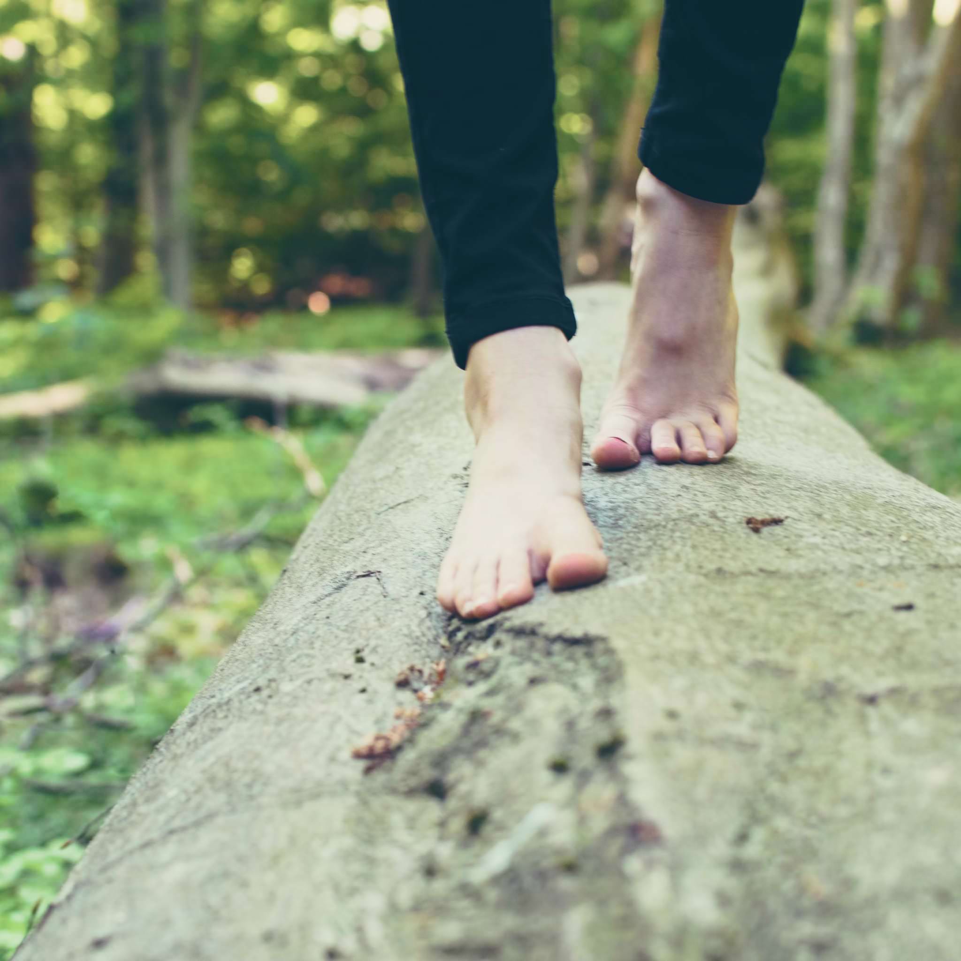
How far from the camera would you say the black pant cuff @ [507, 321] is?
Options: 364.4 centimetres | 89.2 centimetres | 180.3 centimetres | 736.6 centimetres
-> 89.2 centimetres
